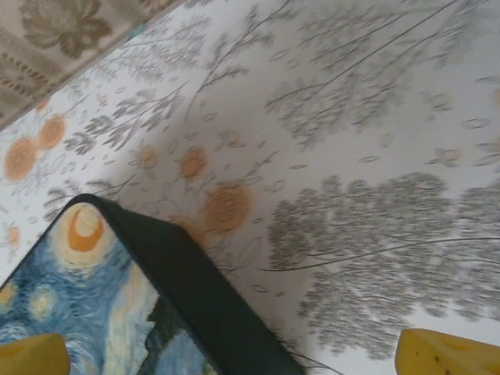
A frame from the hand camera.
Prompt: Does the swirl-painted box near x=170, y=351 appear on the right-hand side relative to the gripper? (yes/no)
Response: No

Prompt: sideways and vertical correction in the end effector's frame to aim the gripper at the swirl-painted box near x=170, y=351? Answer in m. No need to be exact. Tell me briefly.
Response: Move 0.02 metres to the left and 0.02 metres down.

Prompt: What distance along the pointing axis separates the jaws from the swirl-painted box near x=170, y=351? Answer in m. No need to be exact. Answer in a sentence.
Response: The approach depth from the fingertips to the swirl-painted box near x=170, y=351 is about 0.02 metres.

